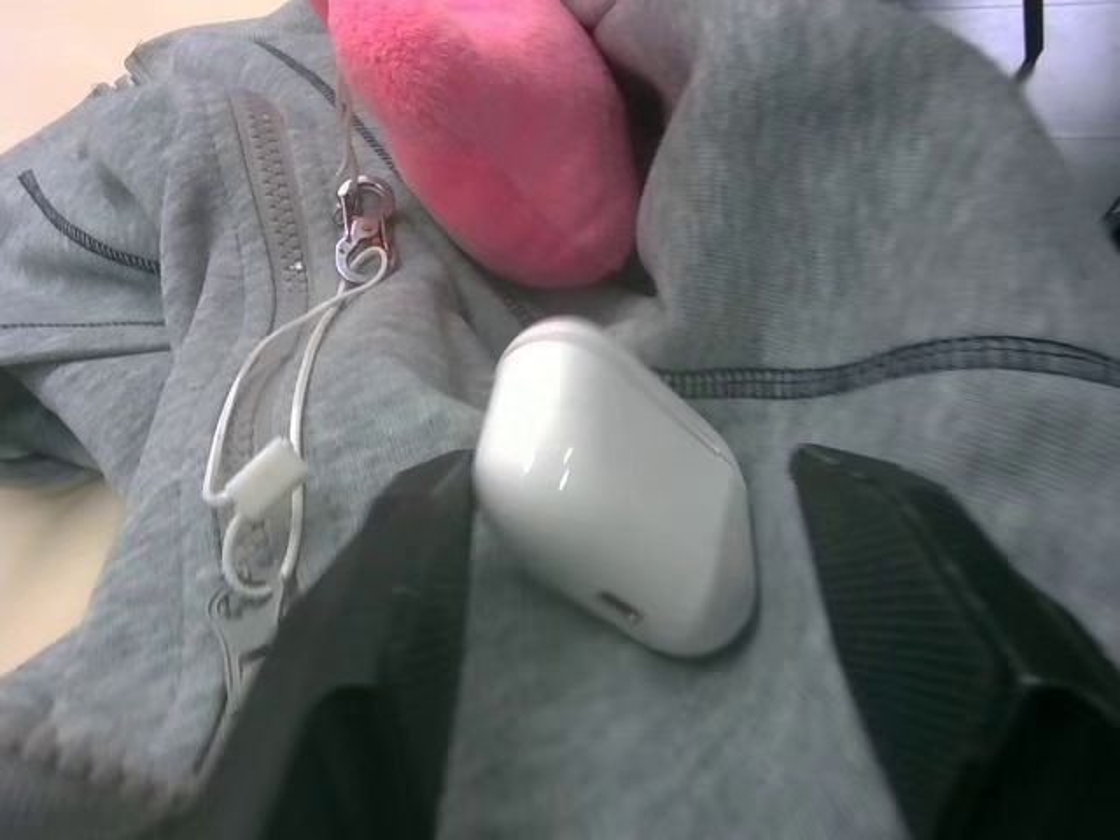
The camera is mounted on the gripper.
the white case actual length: 51 mm
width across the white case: 35 mm
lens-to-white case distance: 94 mm
